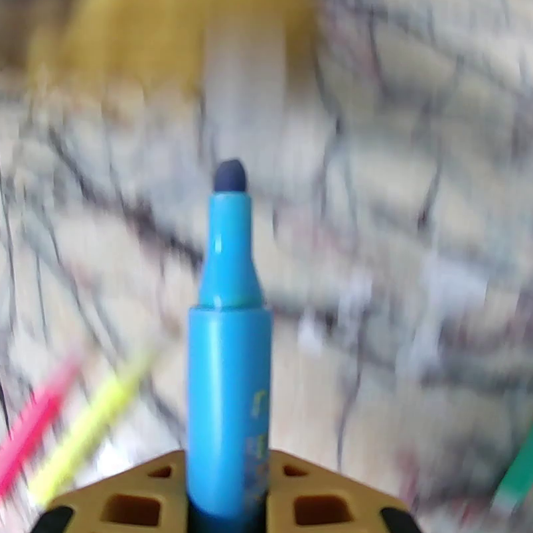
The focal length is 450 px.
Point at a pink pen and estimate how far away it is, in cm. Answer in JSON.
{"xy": [42, 409], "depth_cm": 21.7}
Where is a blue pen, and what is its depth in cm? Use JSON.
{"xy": [228, 321], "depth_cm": 6.6}
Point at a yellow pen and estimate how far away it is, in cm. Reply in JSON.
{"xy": [119, 390], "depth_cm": 21.3}
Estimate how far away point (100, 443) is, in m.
0.210
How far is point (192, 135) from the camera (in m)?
0.291
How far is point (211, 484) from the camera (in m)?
0.062
